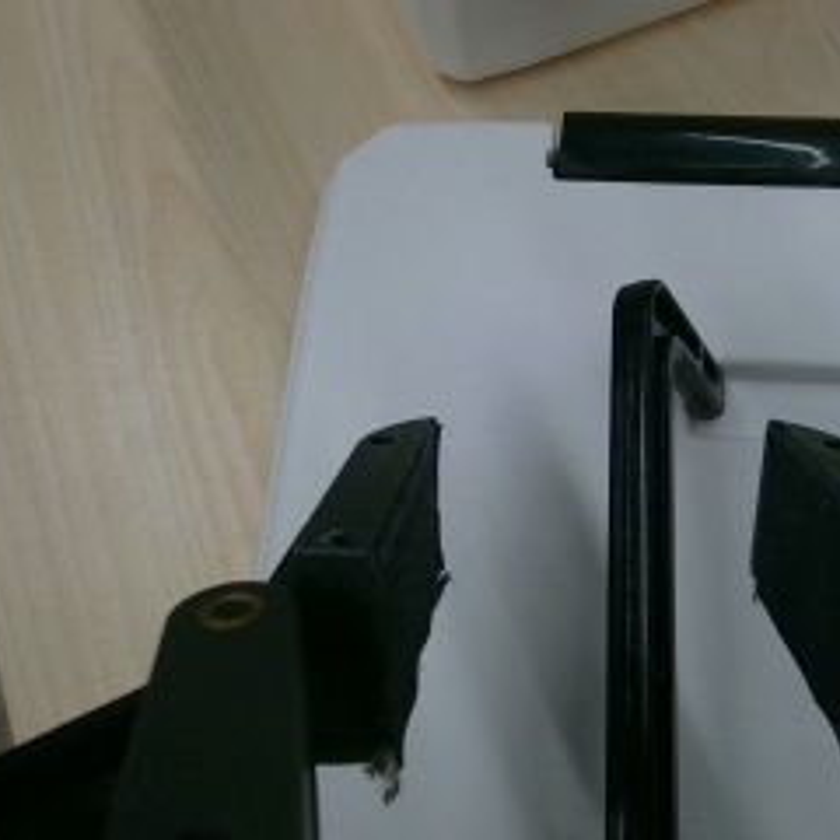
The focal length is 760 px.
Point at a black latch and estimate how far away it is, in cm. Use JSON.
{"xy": [705, 148], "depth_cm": 18.2}
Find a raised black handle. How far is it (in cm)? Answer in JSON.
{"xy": [642, 579], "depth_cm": 9.2}
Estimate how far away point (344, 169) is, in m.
0.183
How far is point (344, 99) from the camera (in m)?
0.219
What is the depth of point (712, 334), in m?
0.173
